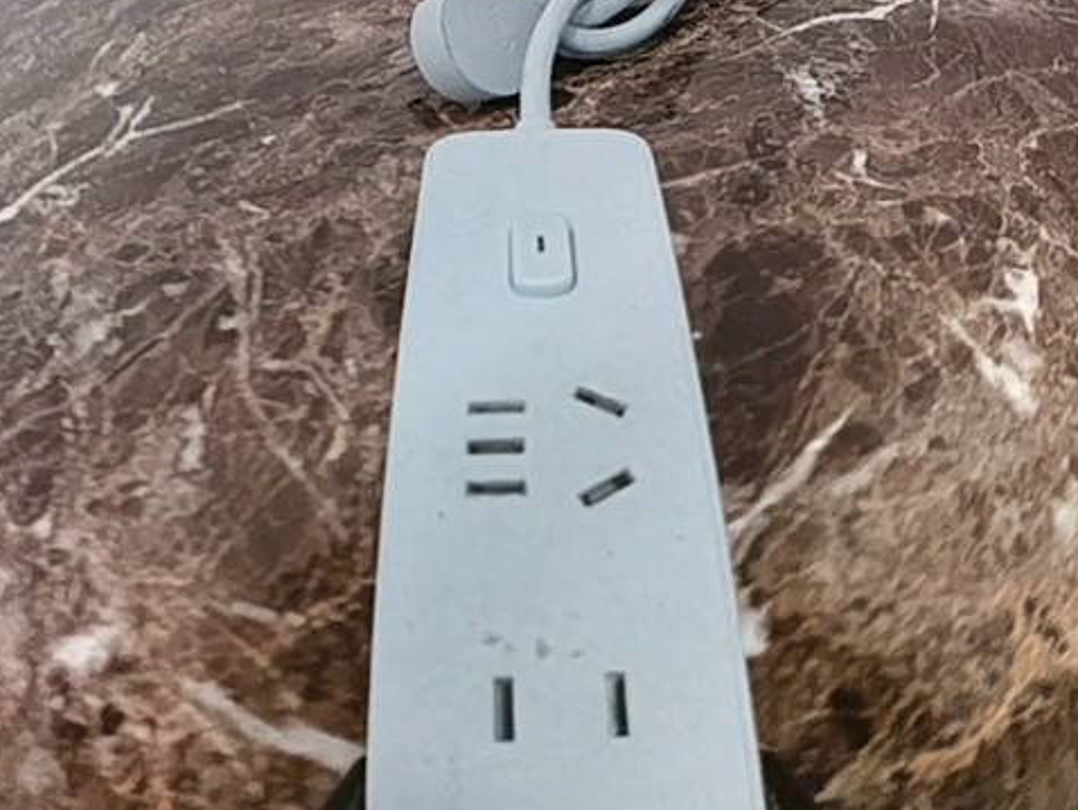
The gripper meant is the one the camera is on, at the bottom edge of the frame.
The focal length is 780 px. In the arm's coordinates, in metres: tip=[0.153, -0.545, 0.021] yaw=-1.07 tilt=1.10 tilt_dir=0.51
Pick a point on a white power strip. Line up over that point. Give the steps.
White power strip: at (567, 759)
Going straight down, the gripper lands at: (579, 794)
Offset right in the image ≈ -0.001 m
Offset up in the image ≈ 0.000 m
Image right, in the arm's axes = (cos(yaw), sin(yaw)) = (cos(-1.07), sin(-1.07)) = (0.480, -0.877)
Image up, in the arm's axes = (-sin(yaw), cos(yaw)) = (0.877, 0.480)
Move = offset right × image right + offset up × image up = -0.001 × (0.480, -0.877) + 0.000 × (0.877, 0.480) = (0.000, 0.001) m
Goal = tip + move = (0.153, -0.545) + (0.000, 0.001) = (0.153, -0.544) m
Length of the move = √(0.000² + 0.001²) = 0.001 m
Lined up before the move (within 0.02 m)? 0.001 < 0.02, so yes
